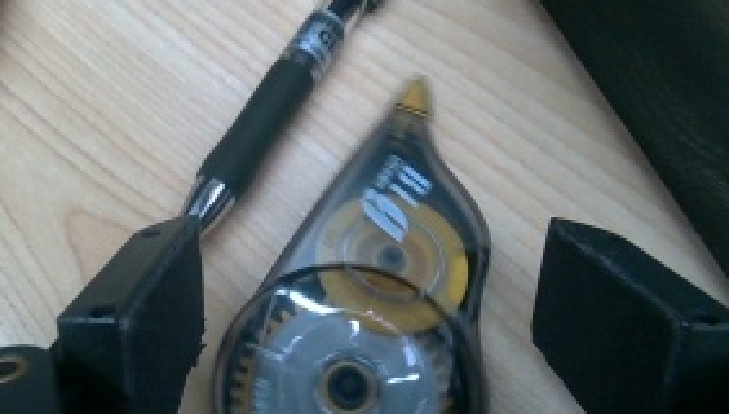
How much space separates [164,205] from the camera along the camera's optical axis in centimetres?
12.5

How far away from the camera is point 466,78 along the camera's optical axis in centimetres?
15.8

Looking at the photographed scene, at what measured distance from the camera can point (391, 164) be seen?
0.393 ft

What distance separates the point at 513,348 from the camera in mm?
121

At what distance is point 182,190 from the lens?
0.128 m

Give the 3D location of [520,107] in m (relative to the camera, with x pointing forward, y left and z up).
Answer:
(0.156, -0.041, 0.026)

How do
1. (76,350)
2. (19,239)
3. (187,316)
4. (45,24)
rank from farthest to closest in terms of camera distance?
(45,24) > (19,239) > (187,316) > (76,350)

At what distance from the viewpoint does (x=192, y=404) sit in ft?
0.294

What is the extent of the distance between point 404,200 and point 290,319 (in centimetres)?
3.8

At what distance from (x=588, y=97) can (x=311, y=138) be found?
78 millimetres

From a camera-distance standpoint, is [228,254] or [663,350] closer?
[663,350]

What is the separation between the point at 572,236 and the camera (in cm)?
9.2

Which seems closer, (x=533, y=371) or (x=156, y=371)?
(x=156, y=371)

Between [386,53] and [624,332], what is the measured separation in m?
0.104

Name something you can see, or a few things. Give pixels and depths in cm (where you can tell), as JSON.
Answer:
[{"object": "clear correction tape dispenser", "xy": [355, 376]}, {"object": "black pen", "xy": [285, 117], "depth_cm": 13.5}]

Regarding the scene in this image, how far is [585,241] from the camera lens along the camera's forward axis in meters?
0.089

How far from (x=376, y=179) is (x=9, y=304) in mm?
80

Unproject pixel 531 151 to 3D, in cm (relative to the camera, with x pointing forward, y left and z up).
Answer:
(14.9, -4.2, 1.4)
